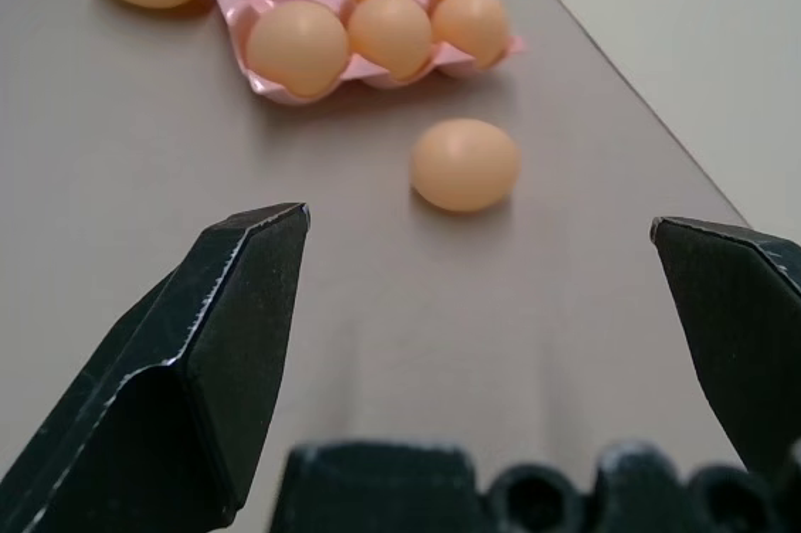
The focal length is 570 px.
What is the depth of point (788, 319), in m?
0.067
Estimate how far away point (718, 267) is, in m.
0.082
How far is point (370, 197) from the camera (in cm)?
23.1
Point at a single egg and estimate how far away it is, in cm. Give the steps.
Pixel: (465, 165)
Edge pixels: (410, 165), (521, 165)
Span in the image = 521 - 410 = 111 px
Actual span ≈ 4.6 cm
Depth = focal length * actual span / span in the image = 570 * 4.6 / 111 = 23.6 cm
